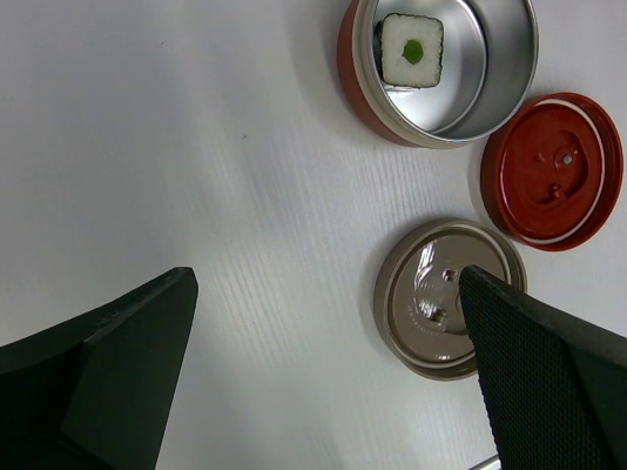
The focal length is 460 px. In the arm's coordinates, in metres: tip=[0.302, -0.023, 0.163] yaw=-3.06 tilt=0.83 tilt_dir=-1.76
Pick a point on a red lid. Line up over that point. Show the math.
Red lid: at (553, 165)
Where the gripper would land: (260, 231)
Error right in the image ≈ 0.222 m
Error up in the image ≈ 0.043 m
Image right, in the arm's axes = (cos(yaw), sin(yaw)) = (cos(-3.06), sin(-3.06)) = (-0.997, -0.082)
Image up, in the arm's axes = (-sin(yaw), cos(yaw)) = (0.082, -0.997)
Move = error right * image right + error up * image up = 0.222 * (-0.997, -0.082) + 0.043 * (0.082, -0.997) = (-0.218, -0.061) m
Target = tip + move = (0.302, -0.023) + (-0.218, -0.061) = (0.084, -0.084) m
Distance to move = sqrt((-0.218)^2 + (-0.061)^2) = 0.226 m
Lined up to begin with (within 0.02 m)? 0.226 >= 0.02, so no
